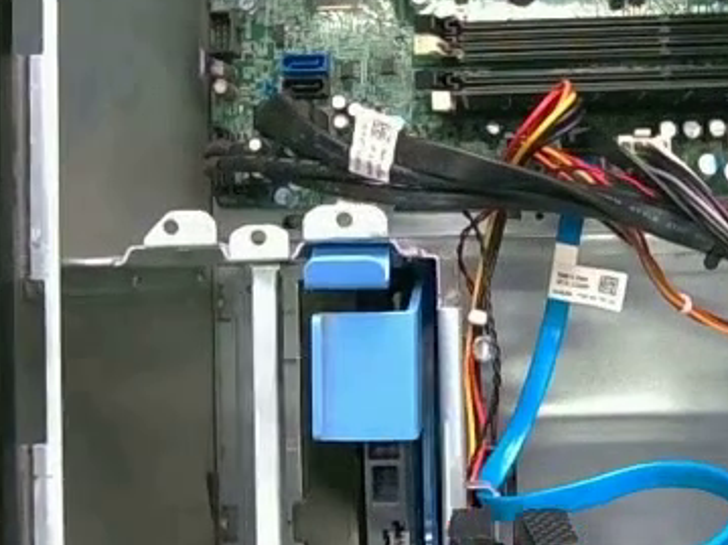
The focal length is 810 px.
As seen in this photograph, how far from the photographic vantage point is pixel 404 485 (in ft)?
0.556

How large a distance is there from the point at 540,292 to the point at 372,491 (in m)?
0.159

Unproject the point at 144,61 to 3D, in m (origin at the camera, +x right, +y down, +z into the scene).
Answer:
(-0.065, -0.064, 0.247)

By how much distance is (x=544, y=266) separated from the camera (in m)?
0.309

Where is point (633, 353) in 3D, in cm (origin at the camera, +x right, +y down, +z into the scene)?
(10.5, 3.2, 30.7)

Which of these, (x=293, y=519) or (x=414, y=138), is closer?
(x=293, y=519)

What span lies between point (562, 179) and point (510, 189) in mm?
15

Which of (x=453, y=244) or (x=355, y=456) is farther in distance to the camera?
(x=453, y=244)

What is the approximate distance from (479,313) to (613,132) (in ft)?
0.299

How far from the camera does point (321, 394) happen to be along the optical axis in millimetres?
166

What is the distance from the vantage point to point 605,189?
239mm

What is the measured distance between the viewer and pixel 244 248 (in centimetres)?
16.8

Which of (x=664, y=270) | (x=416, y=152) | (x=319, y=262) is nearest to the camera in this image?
(x=319, y=262)

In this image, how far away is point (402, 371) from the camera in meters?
0.165

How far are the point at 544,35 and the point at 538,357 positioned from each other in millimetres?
119

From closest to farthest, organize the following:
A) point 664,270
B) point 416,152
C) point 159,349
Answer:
point 416,152 < point 159,349 < point 664,270

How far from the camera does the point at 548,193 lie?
0.231 meters

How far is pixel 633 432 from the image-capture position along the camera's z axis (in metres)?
0.308

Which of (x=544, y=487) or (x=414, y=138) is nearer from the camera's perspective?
(x=414, y=138)

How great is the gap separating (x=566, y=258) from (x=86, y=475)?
0.499 ft

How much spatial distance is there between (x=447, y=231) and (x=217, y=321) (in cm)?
10.1

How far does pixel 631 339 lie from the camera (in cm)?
30.7

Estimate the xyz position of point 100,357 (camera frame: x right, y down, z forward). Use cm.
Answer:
(-7.2, 2.3, 23.2)
